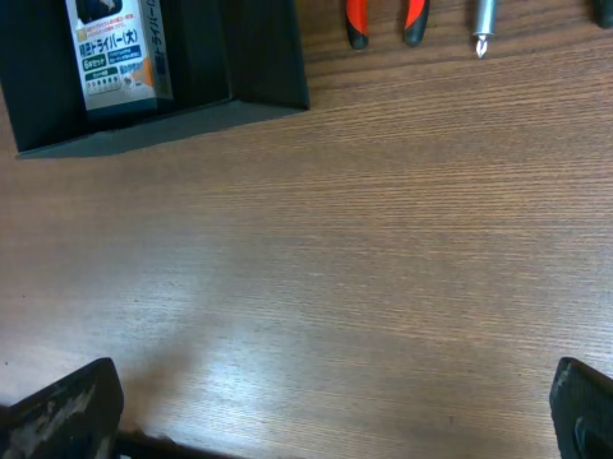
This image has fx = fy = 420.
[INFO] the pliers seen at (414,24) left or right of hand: Right.
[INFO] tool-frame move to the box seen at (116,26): Left 17.0 centimetres / up 8.2 centimetres / forward 27.0 centimetres.
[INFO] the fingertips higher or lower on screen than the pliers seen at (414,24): Lower.
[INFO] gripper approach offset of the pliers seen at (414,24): 19.8 centimetres.
